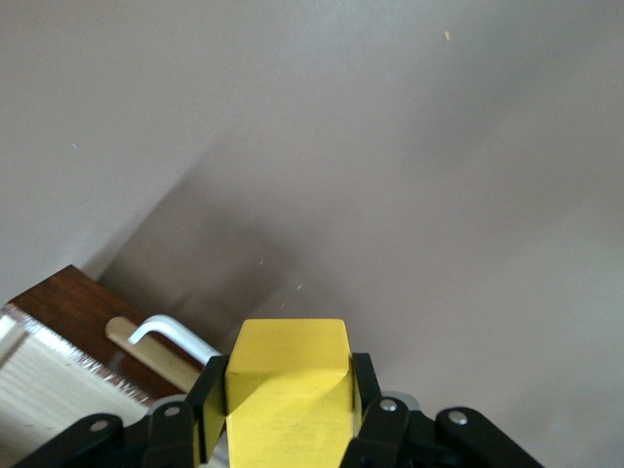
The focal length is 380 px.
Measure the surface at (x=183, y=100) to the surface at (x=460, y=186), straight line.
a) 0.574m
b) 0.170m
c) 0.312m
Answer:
c
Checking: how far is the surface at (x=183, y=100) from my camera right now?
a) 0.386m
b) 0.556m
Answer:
a
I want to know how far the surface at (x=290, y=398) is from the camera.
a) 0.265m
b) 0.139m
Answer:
b
